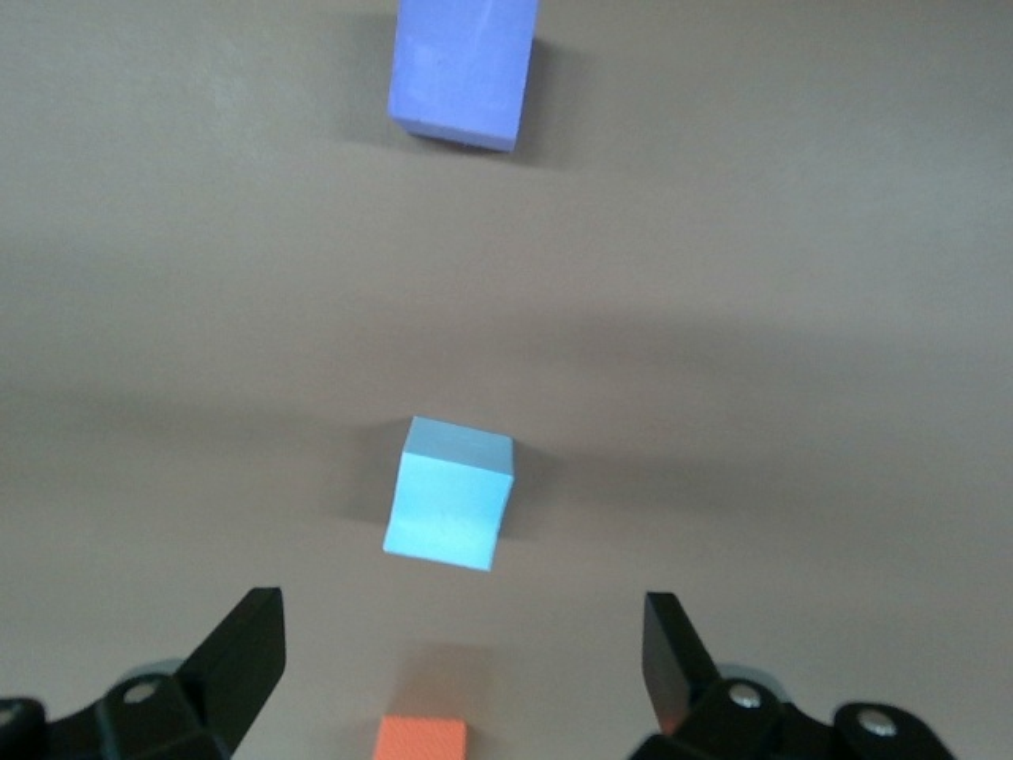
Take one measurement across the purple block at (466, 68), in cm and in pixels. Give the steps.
Real size ≈ 6.1 cm
Endpoints: (393, 59), (528, 77)
Size in pixels = √((528 - 393)² + (77 - 59)²) = 136 px
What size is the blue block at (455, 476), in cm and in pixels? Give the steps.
Real size ≈ 8.1 cm
Endpoints: (437, 562), (466, 427)
Size in pixels = √((466 - 437)² + (562 - 427)²) = 138 px
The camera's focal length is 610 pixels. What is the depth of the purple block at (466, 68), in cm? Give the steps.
Depth = focal length × real size / size in pixels = 610 × 6.1 / 136 = 27.4 cm
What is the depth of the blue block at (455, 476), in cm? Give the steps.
Depth = focal length × real size / size in pixels = 610 × 8.1 / 138 = 35.8 cm
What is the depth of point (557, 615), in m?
0.422
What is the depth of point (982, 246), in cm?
36.5
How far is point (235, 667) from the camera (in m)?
0.123
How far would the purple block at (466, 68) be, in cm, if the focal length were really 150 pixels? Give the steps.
Depth = focal length × real size / size in pixels = 150 × 6.1 / 136 = 6.7 cm
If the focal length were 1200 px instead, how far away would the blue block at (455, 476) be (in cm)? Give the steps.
Depth = focal length × real size / size in pixels = 1200 × 8.1 / 138 = 70.4 cm
